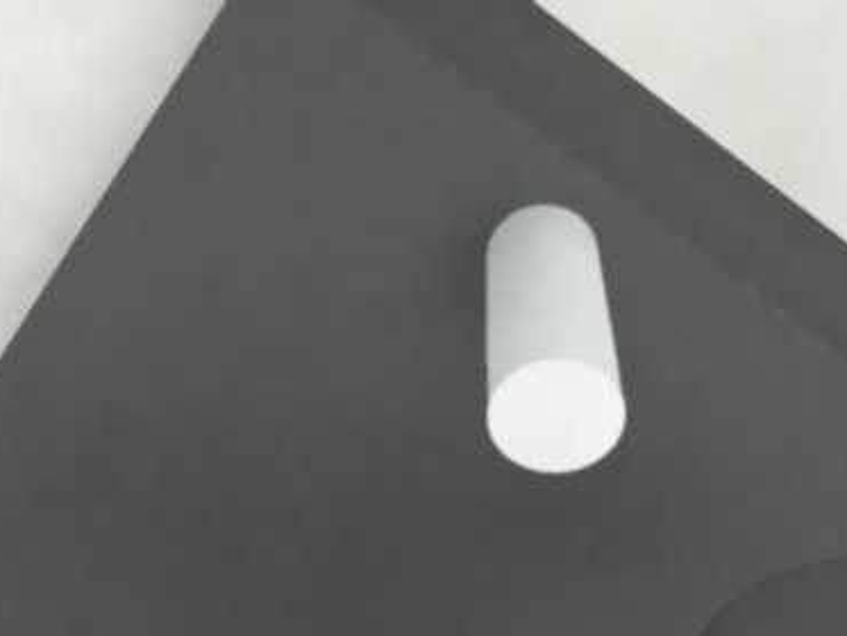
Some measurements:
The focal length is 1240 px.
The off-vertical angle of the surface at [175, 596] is 90°.
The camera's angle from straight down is 29°.
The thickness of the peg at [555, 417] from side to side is 1.5 centimeters.
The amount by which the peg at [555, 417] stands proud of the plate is 4.0 centimeters.
